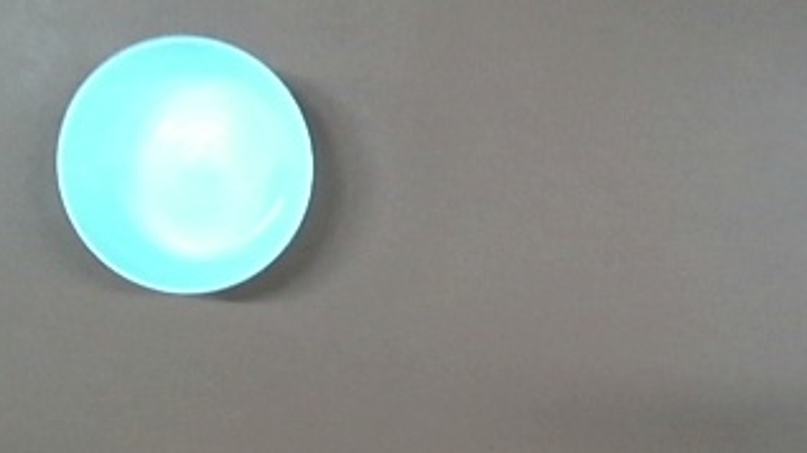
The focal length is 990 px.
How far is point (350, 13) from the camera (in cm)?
50.1
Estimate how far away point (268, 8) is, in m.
0.500
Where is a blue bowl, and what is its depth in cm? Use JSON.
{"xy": [184, 151], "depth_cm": 49.8}
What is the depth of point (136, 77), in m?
0.476
